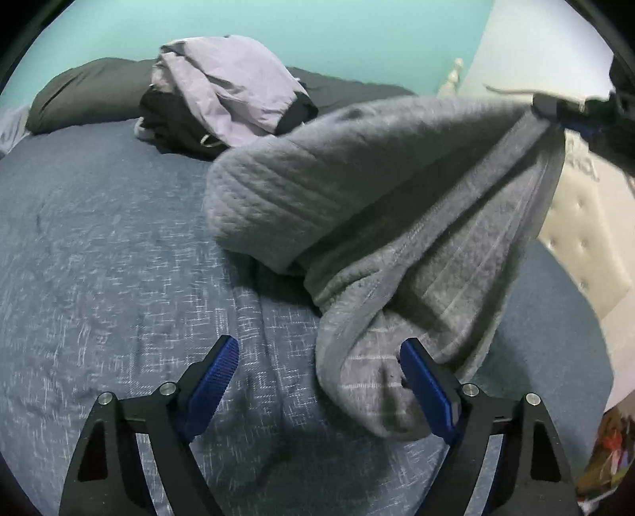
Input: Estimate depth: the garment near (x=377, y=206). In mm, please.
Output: The depth is 142 millimetres.
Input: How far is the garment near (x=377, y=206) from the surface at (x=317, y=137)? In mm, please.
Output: Around 55 millimetres, point to point.
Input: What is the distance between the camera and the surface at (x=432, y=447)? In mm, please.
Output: Somewhere near 170 millimetres.
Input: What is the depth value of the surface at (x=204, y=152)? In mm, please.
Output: The camera is 368 millimetres from the surface at (x=204, y=152).
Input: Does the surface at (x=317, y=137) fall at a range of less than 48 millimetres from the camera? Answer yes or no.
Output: No.
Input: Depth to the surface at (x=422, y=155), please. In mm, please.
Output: I'd estimate 108 millimetres.
